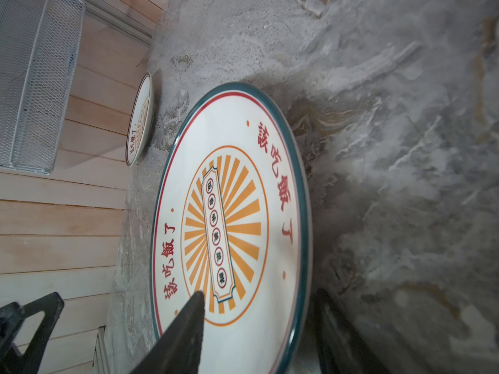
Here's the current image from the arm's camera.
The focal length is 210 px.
What distance along the pointing axis separates the jaws from the outermost orange-sunburst plate seen at 232,239 in millimetres? Tell me briefly.
52 millimeters forward.
Does the end effector have to travel left to line up with the outermost orange-sunburst plate seen at 232,239? Answer yes or no.
Yes.
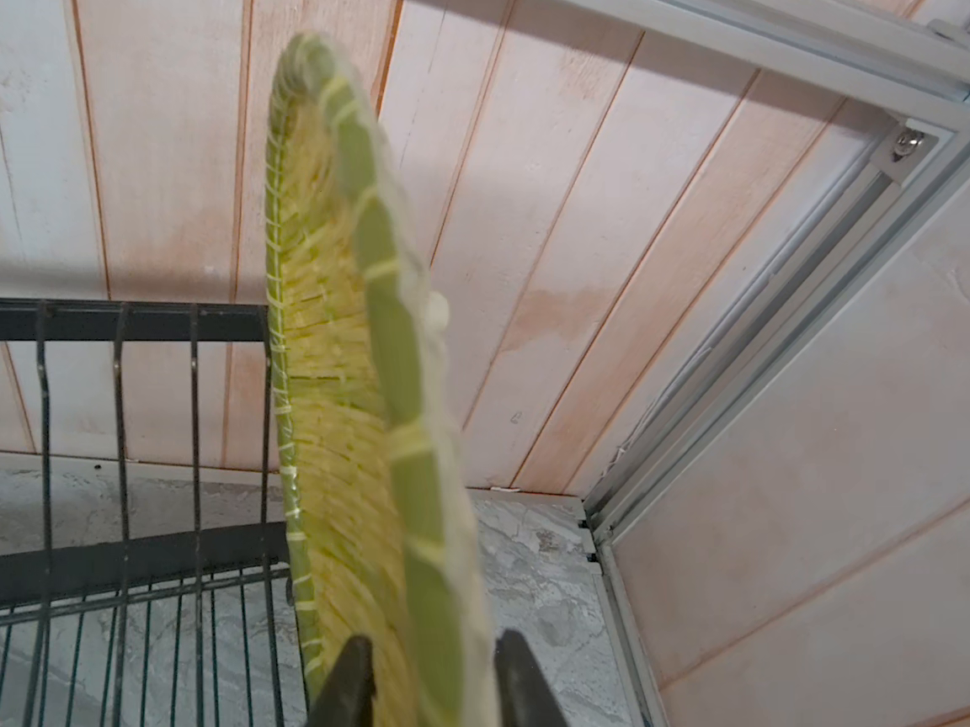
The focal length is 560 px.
What distance along the pointing axis separates the jaws from the dish rack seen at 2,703 in millimetres? Tell me briefly.
132 millimeters forward.
Does the end effector have to travel left to line up with the dish rack? Answer yes or no.
Yes.
